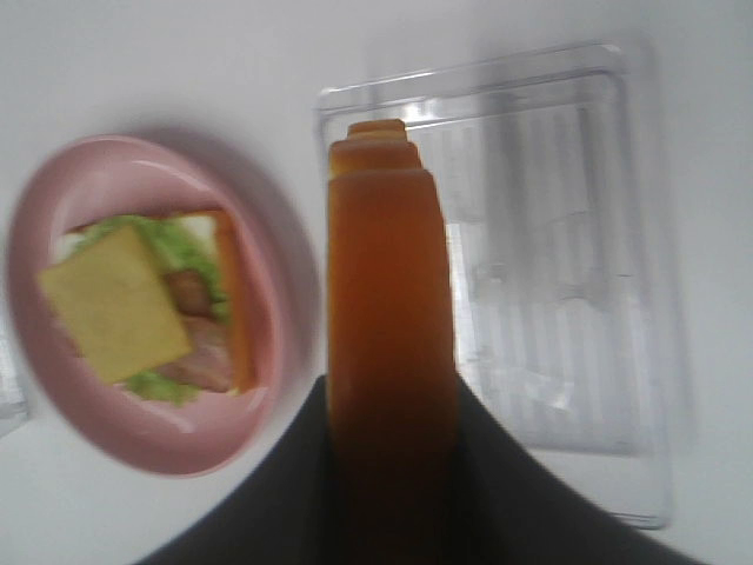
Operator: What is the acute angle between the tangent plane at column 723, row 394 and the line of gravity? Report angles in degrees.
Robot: 90 degrees
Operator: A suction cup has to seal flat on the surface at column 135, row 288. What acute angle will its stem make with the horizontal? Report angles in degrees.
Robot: 85 degrees
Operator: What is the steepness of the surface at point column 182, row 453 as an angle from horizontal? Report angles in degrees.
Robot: 51 degrees
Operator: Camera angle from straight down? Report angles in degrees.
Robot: 24 degrees
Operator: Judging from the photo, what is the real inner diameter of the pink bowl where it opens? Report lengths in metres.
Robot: 0.191 m
